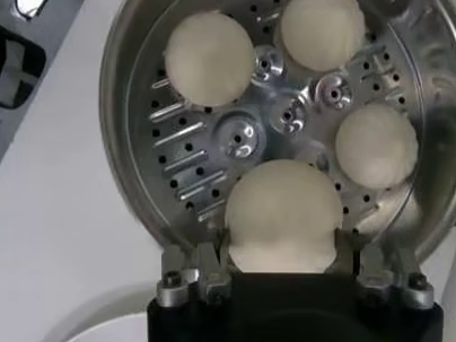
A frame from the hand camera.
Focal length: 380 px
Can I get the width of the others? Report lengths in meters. 0.071
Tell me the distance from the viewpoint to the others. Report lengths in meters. 0.289
